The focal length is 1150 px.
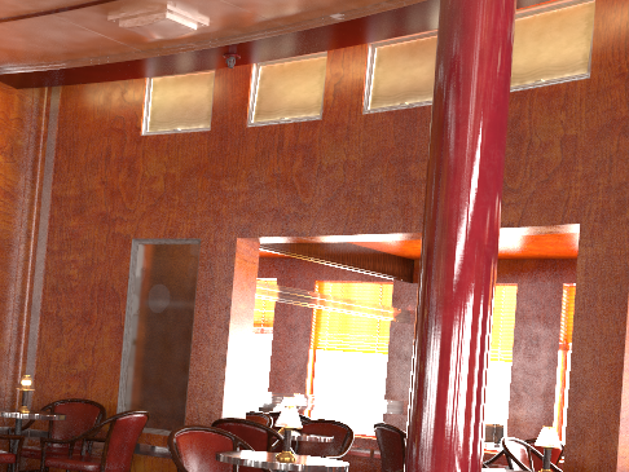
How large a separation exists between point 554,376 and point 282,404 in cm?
258

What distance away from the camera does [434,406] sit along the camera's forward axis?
3037mm

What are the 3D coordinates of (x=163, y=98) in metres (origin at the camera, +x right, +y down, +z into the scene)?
(-1.14, -1.03, 8.69)

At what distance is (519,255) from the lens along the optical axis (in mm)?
9497

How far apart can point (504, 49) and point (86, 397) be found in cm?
612

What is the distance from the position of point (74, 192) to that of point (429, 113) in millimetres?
3137

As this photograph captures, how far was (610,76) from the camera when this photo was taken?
6291 mm

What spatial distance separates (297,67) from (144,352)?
235 centimetres

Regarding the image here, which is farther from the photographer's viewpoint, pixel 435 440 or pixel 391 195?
pixel 391 195

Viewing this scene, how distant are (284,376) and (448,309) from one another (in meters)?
5.81

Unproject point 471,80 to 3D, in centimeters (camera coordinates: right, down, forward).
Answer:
(41, -41, 314)

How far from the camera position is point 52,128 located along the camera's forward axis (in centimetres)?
911

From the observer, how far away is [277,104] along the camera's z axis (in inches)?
318

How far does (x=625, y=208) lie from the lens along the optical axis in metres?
6.08

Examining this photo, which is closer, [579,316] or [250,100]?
[579,316]

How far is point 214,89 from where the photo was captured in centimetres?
839

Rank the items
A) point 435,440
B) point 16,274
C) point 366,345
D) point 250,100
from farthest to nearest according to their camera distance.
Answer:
point 366,345 → point 16,274 → point 250,100 → point 435,440

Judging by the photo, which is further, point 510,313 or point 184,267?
point 510,313

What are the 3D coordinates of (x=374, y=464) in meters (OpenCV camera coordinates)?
(0.52, 1.97, 9.86)

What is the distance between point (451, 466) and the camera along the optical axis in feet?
9.87

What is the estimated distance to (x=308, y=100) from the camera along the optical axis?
7912 millimetres

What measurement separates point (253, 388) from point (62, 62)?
2.73 meters

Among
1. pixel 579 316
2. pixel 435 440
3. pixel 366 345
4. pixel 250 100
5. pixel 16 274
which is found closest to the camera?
pixel 435 440
